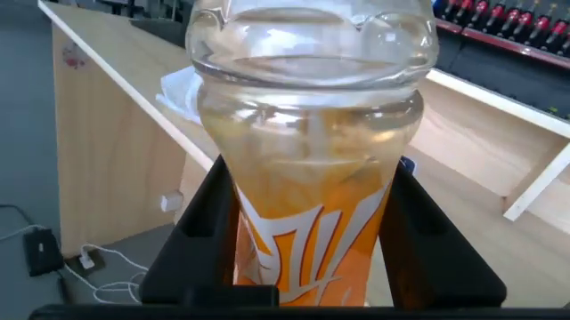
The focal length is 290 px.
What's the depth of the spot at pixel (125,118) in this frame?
1065 millimeters.
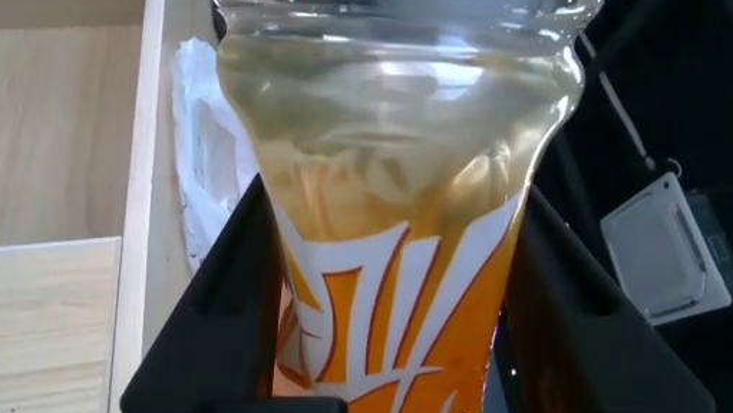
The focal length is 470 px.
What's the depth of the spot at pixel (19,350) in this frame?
311 millimeters.
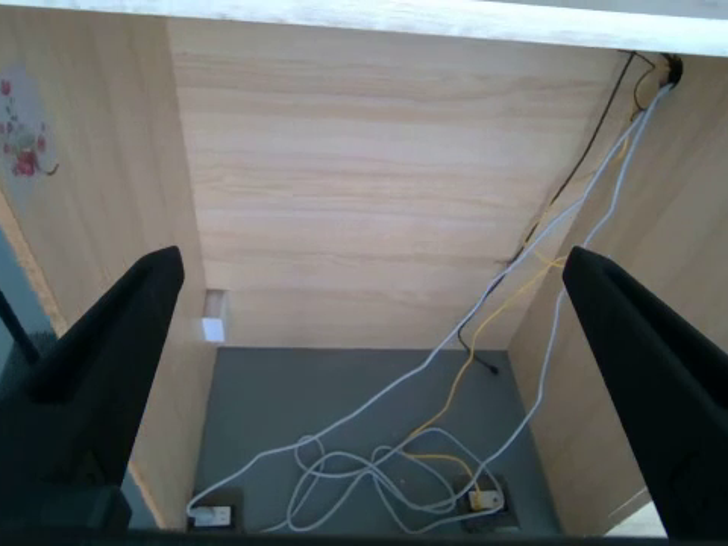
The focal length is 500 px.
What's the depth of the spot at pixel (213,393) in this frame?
1165 millimeters.
